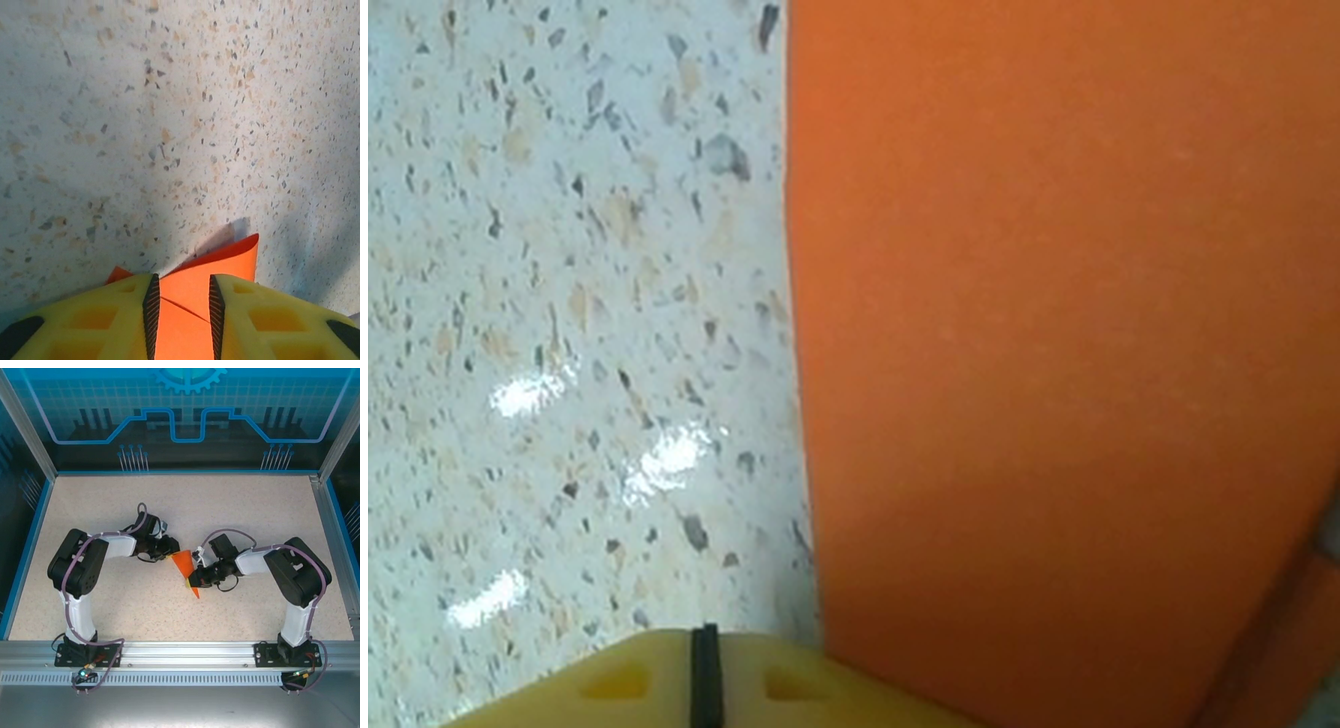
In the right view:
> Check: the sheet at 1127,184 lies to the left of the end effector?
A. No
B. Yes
A
